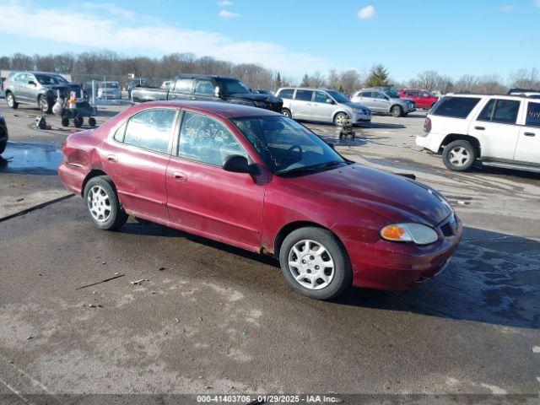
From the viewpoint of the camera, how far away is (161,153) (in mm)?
4770

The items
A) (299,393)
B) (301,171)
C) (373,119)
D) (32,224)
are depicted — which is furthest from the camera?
(373,119)

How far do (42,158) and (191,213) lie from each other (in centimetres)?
690

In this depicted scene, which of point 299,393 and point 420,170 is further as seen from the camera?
point 420,170

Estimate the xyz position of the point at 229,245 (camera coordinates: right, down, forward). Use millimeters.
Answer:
(-444, 472, 4867)

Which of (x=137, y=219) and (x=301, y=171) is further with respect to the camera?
(x=137, y=219)

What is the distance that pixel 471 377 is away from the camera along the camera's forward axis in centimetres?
300

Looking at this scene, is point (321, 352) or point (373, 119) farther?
point (373, 119)

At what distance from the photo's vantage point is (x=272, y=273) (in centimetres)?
448

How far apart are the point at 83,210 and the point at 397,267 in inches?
183

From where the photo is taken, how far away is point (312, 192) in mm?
3900

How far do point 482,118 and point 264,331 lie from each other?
8905mm

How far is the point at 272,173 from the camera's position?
4.11 meters

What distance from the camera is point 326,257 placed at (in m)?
3.84

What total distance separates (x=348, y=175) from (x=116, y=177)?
266 cm

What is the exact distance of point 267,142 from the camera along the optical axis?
454 centimetres

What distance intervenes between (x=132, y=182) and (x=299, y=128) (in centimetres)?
204

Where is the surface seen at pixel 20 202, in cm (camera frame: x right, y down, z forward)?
(-373, -1, 657)

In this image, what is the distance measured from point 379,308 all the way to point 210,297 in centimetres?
151

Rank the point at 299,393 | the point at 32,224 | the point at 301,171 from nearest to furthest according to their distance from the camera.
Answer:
the point at 299,393 → the point at 301,171 → the point at 32,224

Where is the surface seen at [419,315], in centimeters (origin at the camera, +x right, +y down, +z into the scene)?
(129, 98, 379)

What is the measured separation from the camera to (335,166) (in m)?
4.73

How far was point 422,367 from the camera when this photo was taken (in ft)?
10.1
